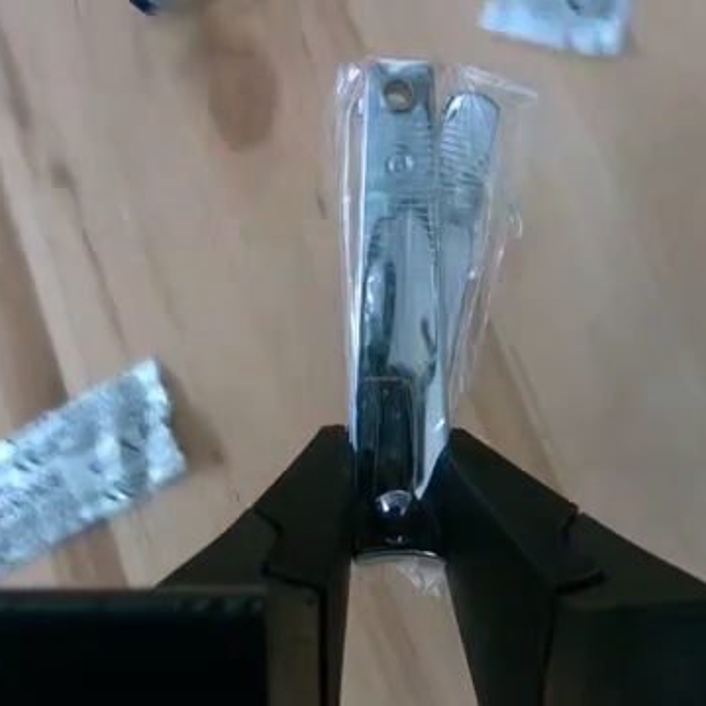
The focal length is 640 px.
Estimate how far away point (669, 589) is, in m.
0.058
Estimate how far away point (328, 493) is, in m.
0.080
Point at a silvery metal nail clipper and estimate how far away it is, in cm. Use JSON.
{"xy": [426, 150], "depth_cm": 10.1}
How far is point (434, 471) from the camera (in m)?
0.095
